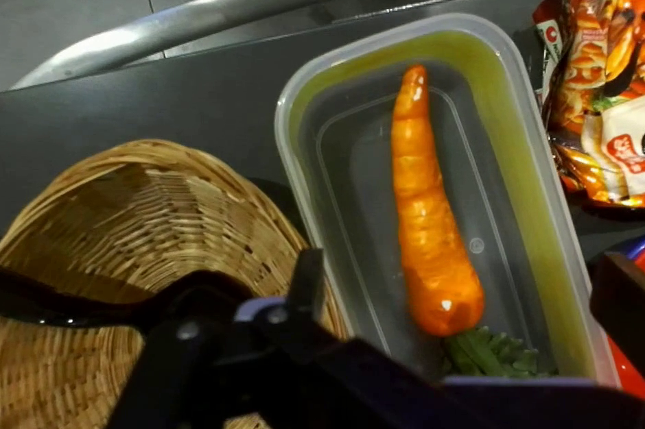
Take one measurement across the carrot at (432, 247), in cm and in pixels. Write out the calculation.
Real span ≈ 12.1 cm
Edges: (395, 104), (455, 334)
Span in the image = √((455 − 395)² + (334 − 104)²) = 238 px
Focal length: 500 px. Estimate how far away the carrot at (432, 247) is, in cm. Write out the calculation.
Distance from the camera = focal length × real span / span in the image = 500 × 12.1 / 238 = 25.4 cm
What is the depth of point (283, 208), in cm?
28.2
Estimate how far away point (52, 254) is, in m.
0.236
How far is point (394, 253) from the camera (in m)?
0.289
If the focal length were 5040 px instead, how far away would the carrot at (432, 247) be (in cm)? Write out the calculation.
Distance from the camera = focal length × real span / span in the image = 5040 × 12.1 / 238 = 256.2 cm
